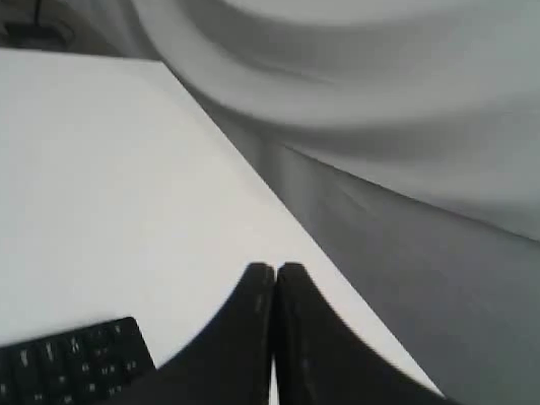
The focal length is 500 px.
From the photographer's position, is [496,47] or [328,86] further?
[328,86]

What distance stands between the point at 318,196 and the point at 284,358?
113.2 centimetres

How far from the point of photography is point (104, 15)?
1.514 m

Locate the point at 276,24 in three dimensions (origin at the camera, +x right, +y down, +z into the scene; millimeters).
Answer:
(15, -395, 1102)

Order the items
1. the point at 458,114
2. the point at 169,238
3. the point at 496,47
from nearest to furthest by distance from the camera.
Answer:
1. the point at 169,238
2. the point at 496,47
3. the point at 458,114

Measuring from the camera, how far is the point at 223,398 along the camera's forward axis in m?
0.062

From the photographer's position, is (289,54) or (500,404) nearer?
(500,404)

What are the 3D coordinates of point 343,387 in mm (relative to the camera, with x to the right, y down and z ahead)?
(10, 24, 66)

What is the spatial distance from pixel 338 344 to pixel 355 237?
3.579 ft

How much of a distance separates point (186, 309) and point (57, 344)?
13.6 cm

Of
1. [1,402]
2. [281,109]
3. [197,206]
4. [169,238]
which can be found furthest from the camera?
[281,109]

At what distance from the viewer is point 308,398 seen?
6.2 cm

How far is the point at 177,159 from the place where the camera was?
0.726 meters

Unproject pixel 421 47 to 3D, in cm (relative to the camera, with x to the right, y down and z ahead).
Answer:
(28.4, -29.1, 93.3)

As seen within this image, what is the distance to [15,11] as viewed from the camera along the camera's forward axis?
7.223ft

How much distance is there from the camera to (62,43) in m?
1.965

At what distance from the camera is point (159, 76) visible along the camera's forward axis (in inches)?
35.82

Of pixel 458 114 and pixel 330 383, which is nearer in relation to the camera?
pixel 330 383

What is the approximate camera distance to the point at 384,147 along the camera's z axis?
1041 mm

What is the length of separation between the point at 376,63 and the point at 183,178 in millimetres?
512

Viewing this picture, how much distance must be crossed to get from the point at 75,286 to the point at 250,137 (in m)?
0.843

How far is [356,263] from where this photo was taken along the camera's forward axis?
1161 mm

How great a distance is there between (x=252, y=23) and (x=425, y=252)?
0.641m
